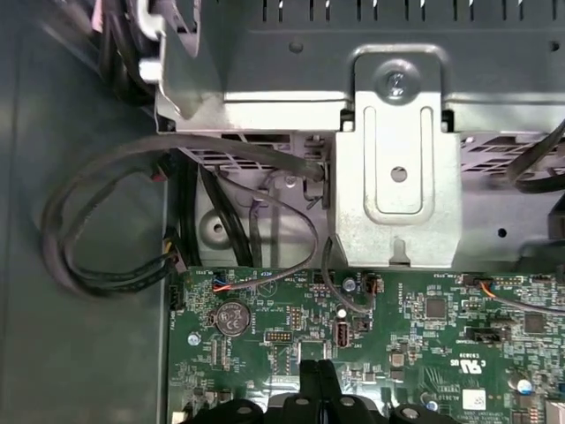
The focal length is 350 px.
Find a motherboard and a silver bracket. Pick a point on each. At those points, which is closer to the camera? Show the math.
Motherboard: at (438, 346), depth ~ 20.9 cm
Silver bracket: at (395, 212), depth ~ 13.3 cm
Compare the depths: 13.3 < 20.9
Answer: silver bracket
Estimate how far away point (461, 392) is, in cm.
20.7
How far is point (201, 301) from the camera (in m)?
0.215
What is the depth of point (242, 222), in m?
0.232
